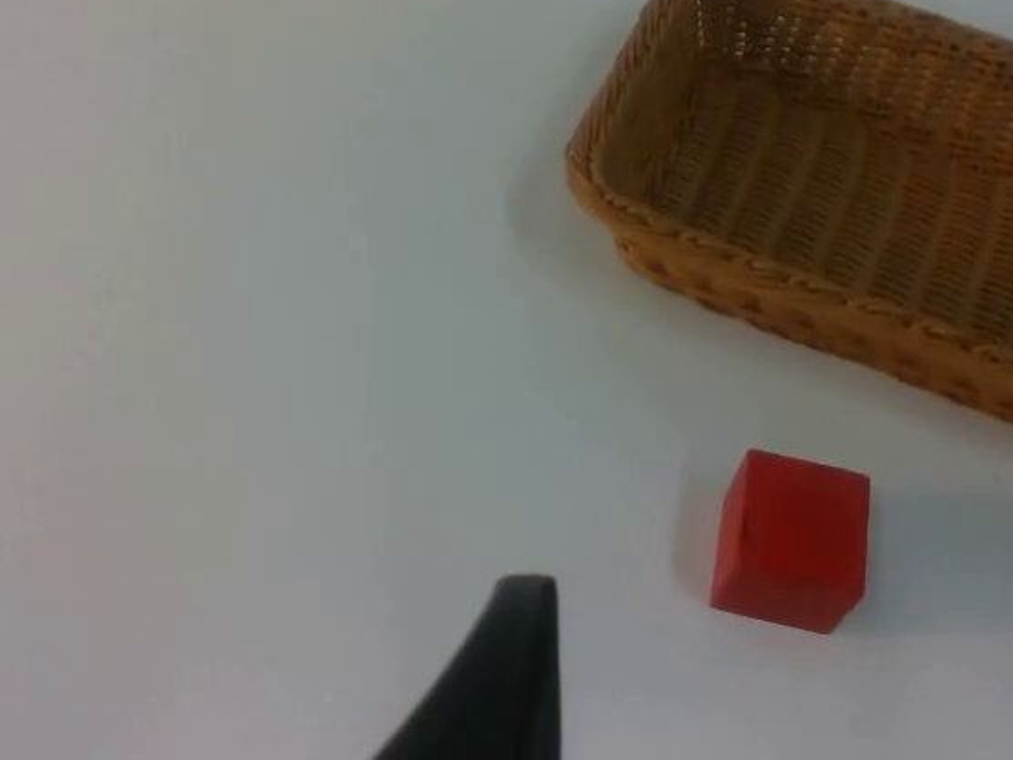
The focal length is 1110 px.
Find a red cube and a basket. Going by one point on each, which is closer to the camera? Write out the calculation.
Red cube: at (791, 549), depth ≈ 40.7 cm
Basket: at (920, 195), depth ≈ 56.0 cm
Comparison: 40.7 < 56.0
Closer to the camera: red cube
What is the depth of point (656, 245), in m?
0.461
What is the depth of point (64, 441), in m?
0.454
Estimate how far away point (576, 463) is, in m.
0.471
